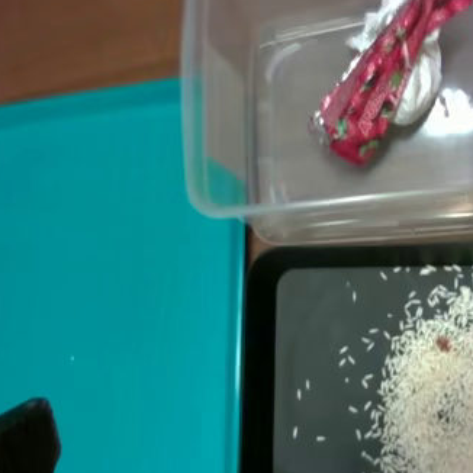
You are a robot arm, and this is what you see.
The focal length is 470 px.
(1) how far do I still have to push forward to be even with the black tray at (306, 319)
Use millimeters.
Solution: The black tray: 221 millimeters.
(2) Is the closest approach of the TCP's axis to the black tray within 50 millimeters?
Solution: No.
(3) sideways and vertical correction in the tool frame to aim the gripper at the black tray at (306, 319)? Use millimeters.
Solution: It's 19 millimeters to the right and 116 millimeters down in the gripper's frame.
